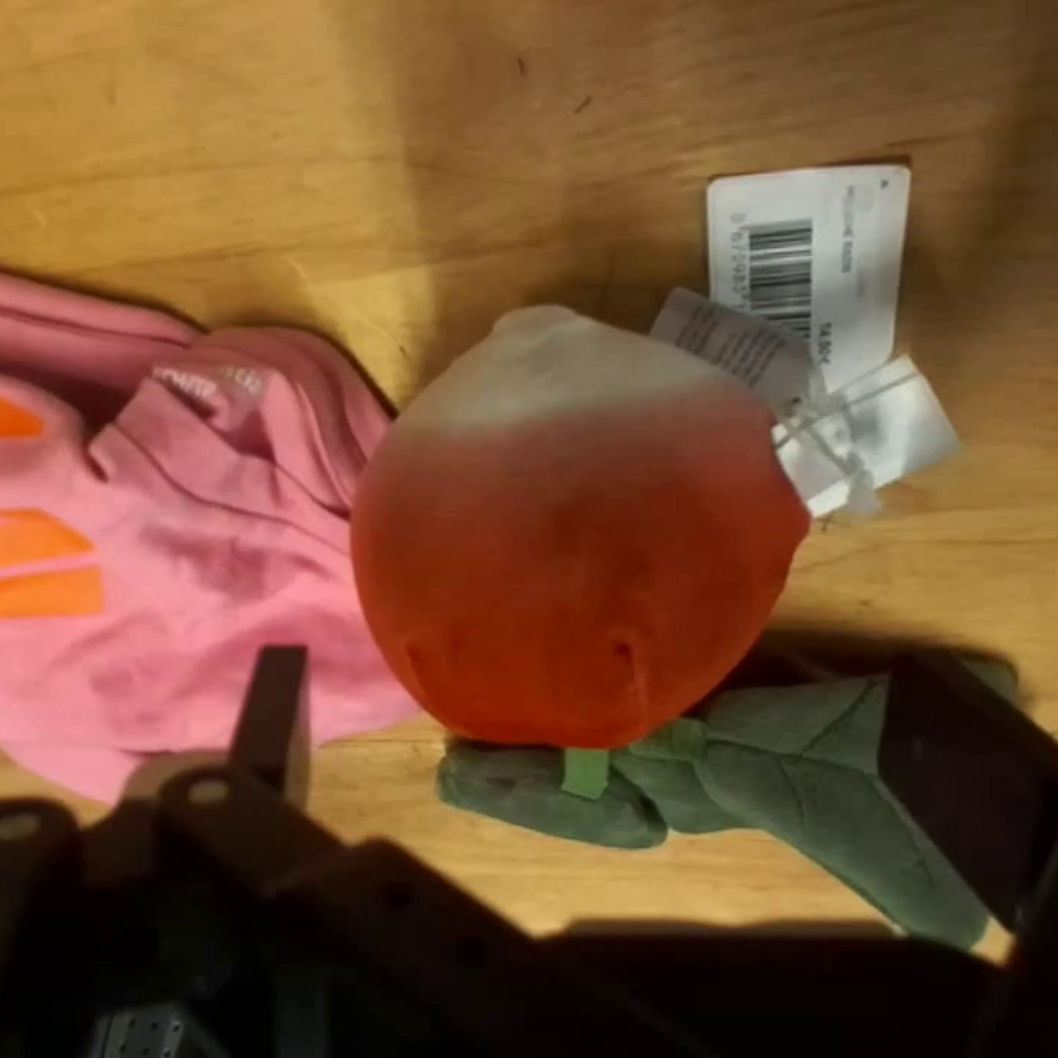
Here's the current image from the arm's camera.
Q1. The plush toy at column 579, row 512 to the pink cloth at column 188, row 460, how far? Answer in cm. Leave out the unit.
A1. 8.0

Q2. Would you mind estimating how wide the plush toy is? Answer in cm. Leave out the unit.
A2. 7.0

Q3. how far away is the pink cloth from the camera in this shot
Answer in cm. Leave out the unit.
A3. 20.7

